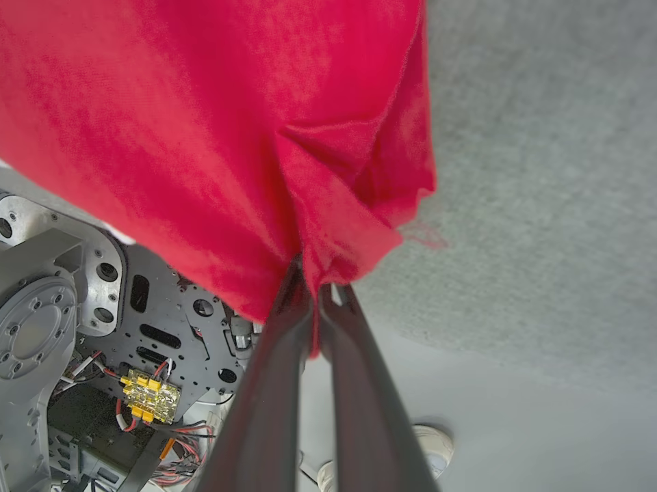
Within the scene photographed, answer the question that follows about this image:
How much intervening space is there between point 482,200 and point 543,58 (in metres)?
0.041

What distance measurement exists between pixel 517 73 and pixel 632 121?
0.034 m

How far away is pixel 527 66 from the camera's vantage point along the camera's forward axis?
8.3 centimetres

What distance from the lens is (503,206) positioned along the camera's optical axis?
0.353 feet

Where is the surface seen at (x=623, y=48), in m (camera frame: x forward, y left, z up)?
(0.079, -0.071, 0.047)

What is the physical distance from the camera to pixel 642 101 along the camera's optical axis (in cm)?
8.5

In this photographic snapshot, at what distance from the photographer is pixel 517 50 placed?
0.082 metres

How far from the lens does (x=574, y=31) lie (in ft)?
0.258

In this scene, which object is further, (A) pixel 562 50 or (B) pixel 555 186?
(B) pixel 555 186

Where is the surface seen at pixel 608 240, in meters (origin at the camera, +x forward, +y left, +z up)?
(0.108, -0.088, 0.002)

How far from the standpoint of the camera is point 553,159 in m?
0.095

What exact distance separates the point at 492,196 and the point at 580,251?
3.7cm

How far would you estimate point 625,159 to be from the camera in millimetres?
94

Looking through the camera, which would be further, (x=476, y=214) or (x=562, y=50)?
(x=476, y=214)

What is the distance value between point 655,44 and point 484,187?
0.164 ft

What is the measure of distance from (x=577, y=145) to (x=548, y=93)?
0.017 meters

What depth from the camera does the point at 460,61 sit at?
0.275 feet

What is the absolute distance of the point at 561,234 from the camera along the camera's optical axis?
0.363 feet

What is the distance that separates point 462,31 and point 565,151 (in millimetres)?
44

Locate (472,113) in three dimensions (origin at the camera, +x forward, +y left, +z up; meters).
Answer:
(0.091, -0.039, 0.036)
